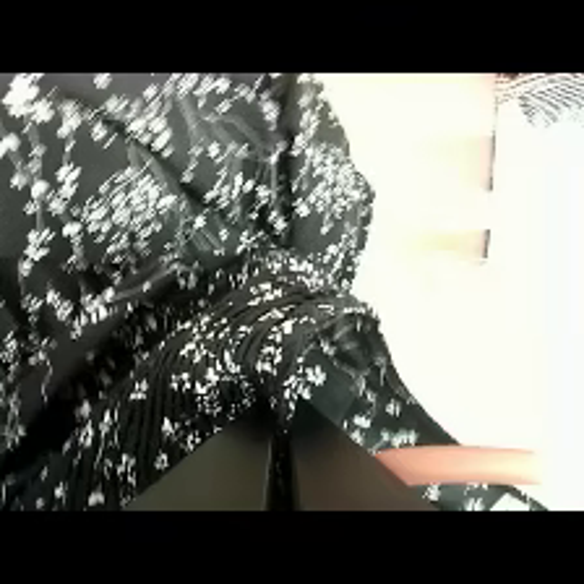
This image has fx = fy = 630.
### how much deeper in the frame is the spot at <235, 189> than the spot at <37, 160>
I need it in centimeters.
10.5 centimeters

### Can you tell me whether the spot at <61, 290> or the spot at <306, 251> is closer to the camera?
the spot at <61, 290>

### How far away does the spot at <142, 168> sit from the point where this was shot, in centimeters?
28.6 centimeters

### Which lies at a shorter distance from the camera: the spot at <147, 262> or the spot at <50, 147>?
the spot at <50, 147>

